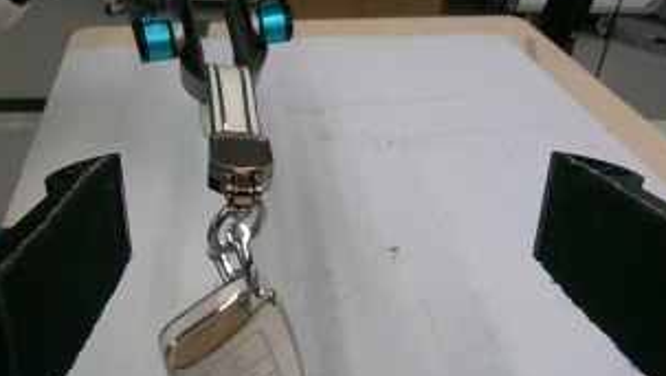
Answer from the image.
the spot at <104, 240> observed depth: 3.3 in
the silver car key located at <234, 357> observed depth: 5.0 in
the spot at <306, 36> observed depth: 22.2 in
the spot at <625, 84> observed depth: 78.2 in
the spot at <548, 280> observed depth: 12.9 in
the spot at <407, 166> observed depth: 15.5 in
